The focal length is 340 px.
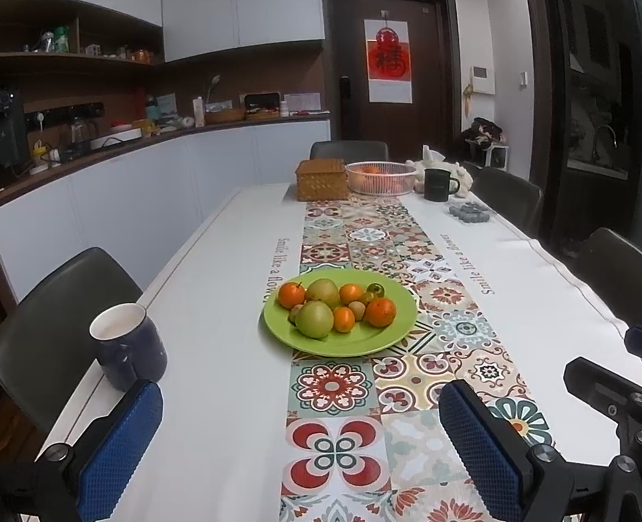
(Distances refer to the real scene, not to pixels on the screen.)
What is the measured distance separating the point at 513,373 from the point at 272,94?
2.211m

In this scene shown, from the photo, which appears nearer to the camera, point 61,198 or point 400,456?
point 400,456

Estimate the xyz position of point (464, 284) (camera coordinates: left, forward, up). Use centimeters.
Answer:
(-25.8, 56.4, -3.9)

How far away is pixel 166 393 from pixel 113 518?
0.175 metres

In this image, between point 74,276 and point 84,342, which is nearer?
point 84,342

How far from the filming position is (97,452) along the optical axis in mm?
61

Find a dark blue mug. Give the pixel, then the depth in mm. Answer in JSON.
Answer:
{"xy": [128, 347], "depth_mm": 328}

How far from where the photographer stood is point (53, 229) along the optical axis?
82.2 centimetres

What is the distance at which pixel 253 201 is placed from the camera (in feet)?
3.587

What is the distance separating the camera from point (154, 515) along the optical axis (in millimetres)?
210

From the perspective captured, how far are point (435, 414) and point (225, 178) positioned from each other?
80.43 inches

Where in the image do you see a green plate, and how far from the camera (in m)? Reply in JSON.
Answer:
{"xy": [387, 339], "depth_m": 0.417}

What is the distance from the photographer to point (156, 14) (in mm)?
1532

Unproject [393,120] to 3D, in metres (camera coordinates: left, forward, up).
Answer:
(-0.562, 2.378, 1.077)

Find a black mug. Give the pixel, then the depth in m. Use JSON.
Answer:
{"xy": [439, 184], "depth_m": 1.009}

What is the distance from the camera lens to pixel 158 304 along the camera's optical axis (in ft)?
1.774

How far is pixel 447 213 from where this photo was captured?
0.925 m

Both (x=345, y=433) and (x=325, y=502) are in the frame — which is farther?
(x=345, y=433)

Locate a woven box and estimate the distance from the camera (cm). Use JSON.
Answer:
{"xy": [322, 180], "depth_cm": 103.3}

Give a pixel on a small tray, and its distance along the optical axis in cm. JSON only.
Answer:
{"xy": [469, 213], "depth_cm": 85.6}

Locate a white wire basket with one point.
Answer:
(381,177)

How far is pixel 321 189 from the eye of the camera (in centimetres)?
104.5

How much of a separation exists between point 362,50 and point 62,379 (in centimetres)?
259.1
